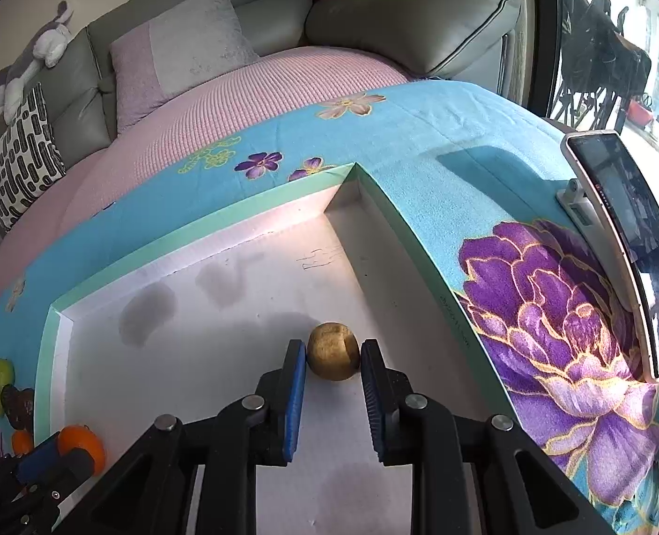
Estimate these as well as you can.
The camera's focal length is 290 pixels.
<question>Tell me the distance from the camera to the point at (377,325). I need it in meters. Digits only.</question>
<answer>0.14</answer>
<question>What depth does the camera see the point at (132,393) at in meters? Digits only.</question>
<answer>0.14</answer>
<question>Estimate the real-world distance between the point at (485,196) and the point at (226,415). I need it in meters. Digits only.</question>
<answer>0.19</answer>
<question>Identify whichever of the point at (485,196) and the point at (540,326) lies farther from the camera.</question>
<answer>point at (485,196)</answer>
<question>Ranking the point at (559,231) and the point at (226,415) by distance from the camera, which comes out farther?</question>
<answer>point at (559,231)</answer>
<question>Distance of the point at (451,177) from the lens in meters? Digits only.</question>
<answer>0.19</answer>
